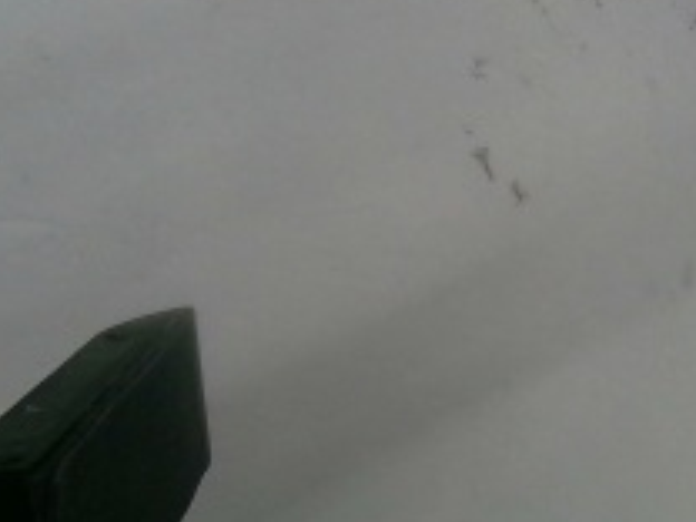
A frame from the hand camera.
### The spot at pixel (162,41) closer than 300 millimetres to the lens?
yes

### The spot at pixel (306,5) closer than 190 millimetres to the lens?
yes

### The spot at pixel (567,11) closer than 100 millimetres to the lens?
no

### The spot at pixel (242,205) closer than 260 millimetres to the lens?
yes

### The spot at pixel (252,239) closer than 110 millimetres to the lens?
no

